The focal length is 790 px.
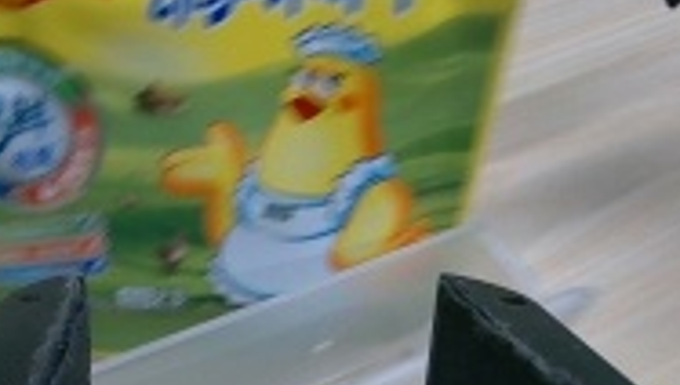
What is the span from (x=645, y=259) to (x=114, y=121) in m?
0.205

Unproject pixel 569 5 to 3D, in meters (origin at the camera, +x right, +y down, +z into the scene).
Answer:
(0.104, -0.086, 0.409)

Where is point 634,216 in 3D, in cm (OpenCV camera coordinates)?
(10.6, 1.0, 31.7)

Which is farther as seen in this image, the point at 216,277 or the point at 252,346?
the point at 252,346

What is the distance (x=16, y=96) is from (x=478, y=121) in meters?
0.111

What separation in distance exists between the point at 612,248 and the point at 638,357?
46mm

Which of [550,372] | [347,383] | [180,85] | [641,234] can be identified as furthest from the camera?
[641,234]

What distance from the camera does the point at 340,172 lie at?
200 millimetres

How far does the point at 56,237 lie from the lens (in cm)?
19.7

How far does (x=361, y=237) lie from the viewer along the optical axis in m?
0.214

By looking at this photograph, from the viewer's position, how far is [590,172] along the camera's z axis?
33.0 cm

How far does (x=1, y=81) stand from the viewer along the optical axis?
6.85 inches

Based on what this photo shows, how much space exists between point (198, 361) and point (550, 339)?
0.172 metres

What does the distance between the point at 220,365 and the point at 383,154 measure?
0.296ft

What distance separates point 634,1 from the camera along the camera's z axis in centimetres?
41.9

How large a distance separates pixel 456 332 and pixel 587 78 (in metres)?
0.295

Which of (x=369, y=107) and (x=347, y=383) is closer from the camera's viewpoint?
(x=369, y=107)

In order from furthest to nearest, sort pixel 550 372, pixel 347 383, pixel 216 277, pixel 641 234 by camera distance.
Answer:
1. pixel 641 234
2. pixel 347 383
3. pixel 216 277
4. pixel 550 372

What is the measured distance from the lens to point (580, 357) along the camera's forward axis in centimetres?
8.5

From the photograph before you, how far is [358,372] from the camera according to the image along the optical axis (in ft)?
0.825

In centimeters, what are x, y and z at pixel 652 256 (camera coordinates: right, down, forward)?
(10.9, 2.4, 30.5)

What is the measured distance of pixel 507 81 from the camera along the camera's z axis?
1.191 ft

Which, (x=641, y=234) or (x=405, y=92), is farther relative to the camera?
(x=641, y=234)
